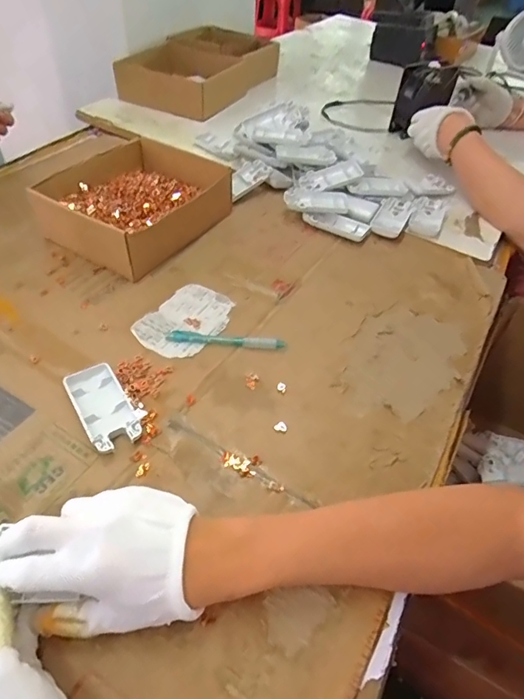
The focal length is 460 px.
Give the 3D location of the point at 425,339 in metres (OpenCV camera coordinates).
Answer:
(0.194, -0.012, 0.548)

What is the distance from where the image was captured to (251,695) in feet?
1.01

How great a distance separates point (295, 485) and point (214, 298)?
25.0cm

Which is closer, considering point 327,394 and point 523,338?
point 327,394

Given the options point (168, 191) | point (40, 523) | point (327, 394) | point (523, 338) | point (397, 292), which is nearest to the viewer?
point (40, 523)

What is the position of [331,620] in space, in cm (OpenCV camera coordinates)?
(5.1, 19.9, 33.8)

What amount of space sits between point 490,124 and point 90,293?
2.891 feet

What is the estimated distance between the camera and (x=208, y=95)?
0.86 meters

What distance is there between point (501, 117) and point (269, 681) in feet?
3.43

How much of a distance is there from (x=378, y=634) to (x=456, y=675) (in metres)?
0.50

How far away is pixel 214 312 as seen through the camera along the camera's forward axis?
21.24 inches

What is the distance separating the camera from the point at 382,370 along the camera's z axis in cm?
50.7

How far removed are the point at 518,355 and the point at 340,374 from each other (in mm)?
499

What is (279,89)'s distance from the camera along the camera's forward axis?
3.647 ft

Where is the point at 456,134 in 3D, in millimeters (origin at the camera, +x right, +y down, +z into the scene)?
(297, -328, 705)

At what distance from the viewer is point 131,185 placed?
66.9 cm

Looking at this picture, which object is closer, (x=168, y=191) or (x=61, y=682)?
(x=61, y=682)

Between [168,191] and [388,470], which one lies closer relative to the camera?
[388,470]

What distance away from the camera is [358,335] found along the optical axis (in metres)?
0.54

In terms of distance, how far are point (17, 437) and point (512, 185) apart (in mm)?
711

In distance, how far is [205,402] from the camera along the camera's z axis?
454 millimetres

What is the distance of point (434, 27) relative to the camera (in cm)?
115.6

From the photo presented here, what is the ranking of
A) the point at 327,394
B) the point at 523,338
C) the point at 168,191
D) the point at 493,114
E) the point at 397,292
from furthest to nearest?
the point at 493,114 → the point at 523,338 → the point at 168,191 → the point at 397,292 → the point at 327,394
